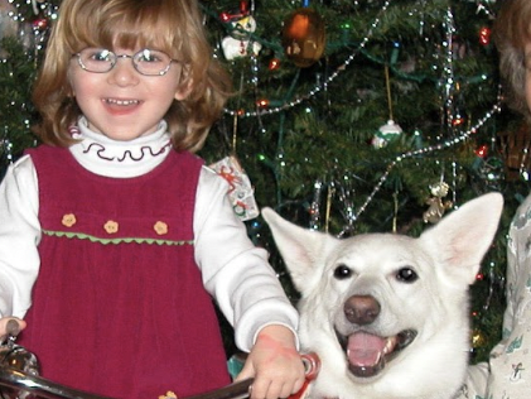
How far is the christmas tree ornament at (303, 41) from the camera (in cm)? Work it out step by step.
Edge pixels: (304, 7), (304, 67)
Real size ≈ 15.8 cm
Apparent size = 67 - 7 = 60 px
Focal length ≈ 1200 px
Distance = focal length * real size / apparent size = 1200 * 15.8 / 60 = 316.0 cm
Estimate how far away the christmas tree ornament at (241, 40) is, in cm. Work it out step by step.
Edge pixels: (241, 14), (241, 59)
Real size ≈ 12.3 cm
Apparent size = 59 - 14 = 45 px
Distance = focal length * real size / apparent size = 1200 * 12.3 / 45 = 328.0 cm
